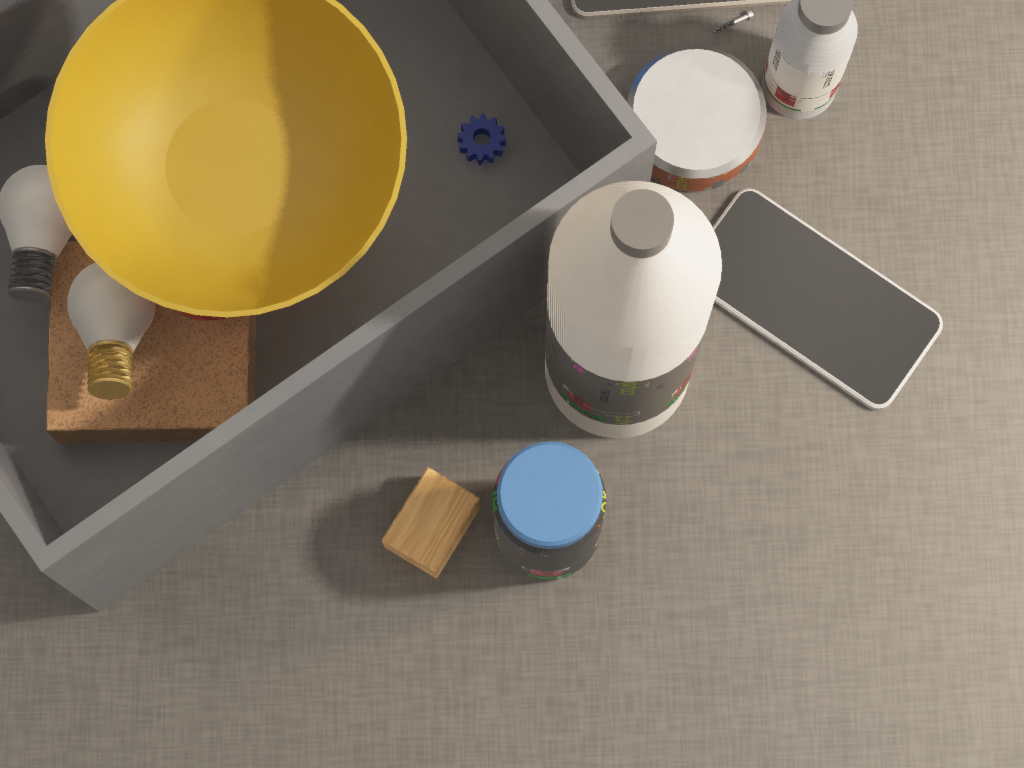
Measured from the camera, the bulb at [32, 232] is 135 cm away.
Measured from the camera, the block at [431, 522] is 136 cm away.
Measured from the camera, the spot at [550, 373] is 136 cm away.
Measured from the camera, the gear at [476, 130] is 143 cm away.
